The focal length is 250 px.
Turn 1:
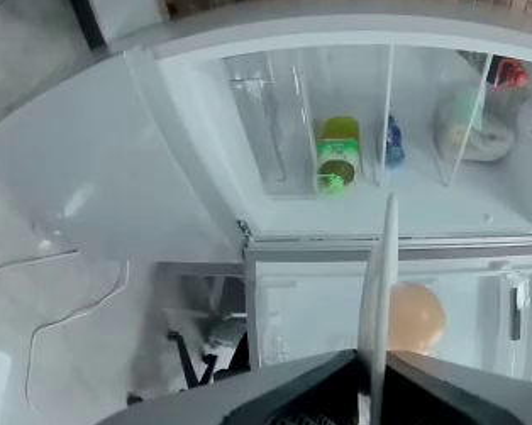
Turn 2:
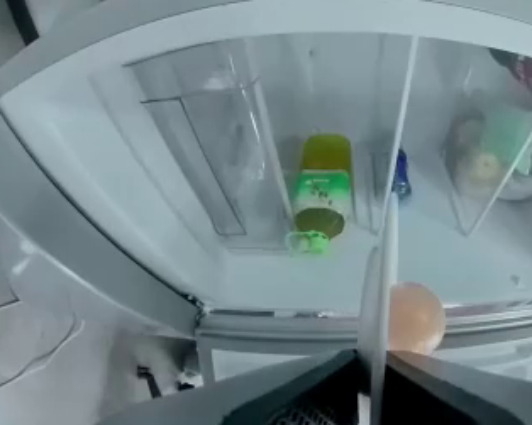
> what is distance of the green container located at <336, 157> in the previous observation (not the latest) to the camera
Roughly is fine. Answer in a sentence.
Relative to the camera, the green container located at <336, 157> in the previous observation (not the latest) sits at a depth of 61 centimeters.
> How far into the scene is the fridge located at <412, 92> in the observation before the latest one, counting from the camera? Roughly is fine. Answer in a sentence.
The distance between the camera and the fridge located at <412, 92> in the observation before the latest one comes out to 67 centimeters.
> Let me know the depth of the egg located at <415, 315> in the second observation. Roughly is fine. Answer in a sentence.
The egg located at <415, 315> in the second observation lies at roughly 11 centimeters from the camera.
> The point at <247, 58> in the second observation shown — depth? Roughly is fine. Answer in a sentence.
The depth of the point at <247, 58> in the second observation shown is 26 centimeters.
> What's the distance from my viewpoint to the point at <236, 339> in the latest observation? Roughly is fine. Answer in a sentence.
The camera sees the point at <236, 339> in the latest observation at a depth of 44 centimeters.
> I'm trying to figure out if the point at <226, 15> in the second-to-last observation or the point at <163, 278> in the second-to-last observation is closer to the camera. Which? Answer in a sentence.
Depth-wise, of the point at <226, 15> in the second-to-last observation and the point at <163, 278> in the second-to-last observation, the nearer is the point at <226, 15> in the second-to-last observation.
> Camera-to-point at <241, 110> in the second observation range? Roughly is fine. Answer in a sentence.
By my estimate, the point at <241, 110> in the second observation is 30 centimeters from the camera.
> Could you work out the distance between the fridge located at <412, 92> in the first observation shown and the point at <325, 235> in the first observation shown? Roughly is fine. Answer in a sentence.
The distance separating the fridge located at <412, 92> in the first observation shown and the point at <325, 235> in the first observation shown is roughly 53 centimeters.
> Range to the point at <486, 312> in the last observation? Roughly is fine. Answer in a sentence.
The z-distance from the camera to the point at <486, 312> in the last observation is 32 centimeters.
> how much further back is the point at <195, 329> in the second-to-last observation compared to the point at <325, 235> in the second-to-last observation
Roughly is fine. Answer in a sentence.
Seen from the camera, the point at <195, 329> in the second-to-last observation lies further off than the point at <325, 235> in the second-to-last observation by about 86 centimeters.
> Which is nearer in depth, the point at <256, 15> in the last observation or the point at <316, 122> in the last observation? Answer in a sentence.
Looking at the point at <256, 15> in the last observation and the point at <316, 122> in the last observation, what sits nearer the lens is the point at <256, 15> in the last observation.
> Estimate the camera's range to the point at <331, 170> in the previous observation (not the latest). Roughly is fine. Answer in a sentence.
The z-distance from the camera to the point at <331, 170> in the previous observation (not the latest) is 61 centimeters.
